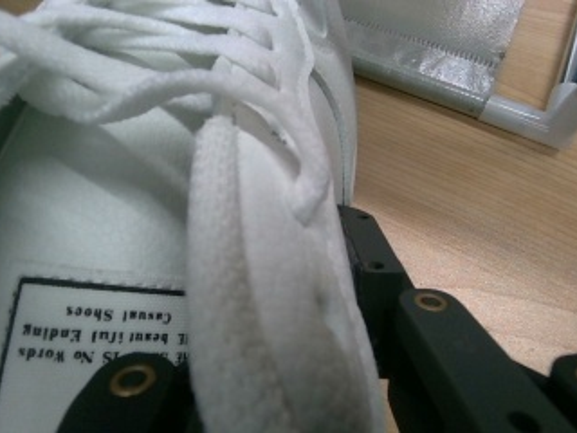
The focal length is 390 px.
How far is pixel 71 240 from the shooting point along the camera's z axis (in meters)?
0.088

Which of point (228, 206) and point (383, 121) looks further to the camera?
point (383, 121)

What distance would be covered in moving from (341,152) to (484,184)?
0.066 metres

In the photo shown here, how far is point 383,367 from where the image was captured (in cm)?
8.0

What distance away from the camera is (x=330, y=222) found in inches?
3.20

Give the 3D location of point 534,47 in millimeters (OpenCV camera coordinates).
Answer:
(116, -79, 183)

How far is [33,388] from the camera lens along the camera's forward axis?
0.083 m

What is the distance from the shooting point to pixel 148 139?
9.0 centimetres

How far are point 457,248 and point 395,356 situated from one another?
0.278 feet

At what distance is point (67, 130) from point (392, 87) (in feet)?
0.449

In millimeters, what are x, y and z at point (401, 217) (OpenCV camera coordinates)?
(44, 0, 153)

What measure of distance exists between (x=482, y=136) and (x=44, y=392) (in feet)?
0.569

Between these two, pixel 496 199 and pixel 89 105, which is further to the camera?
pixel 496 199

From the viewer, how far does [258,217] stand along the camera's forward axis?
0.227 ft

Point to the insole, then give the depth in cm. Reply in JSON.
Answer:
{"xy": [87, 332], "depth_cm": 8.5}

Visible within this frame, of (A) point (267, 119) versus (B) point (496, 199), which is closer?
(A) point (267, 119)

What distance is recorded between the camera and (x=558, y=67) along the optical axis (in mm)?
178

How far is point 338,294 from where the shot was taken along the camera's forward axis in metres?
0.068
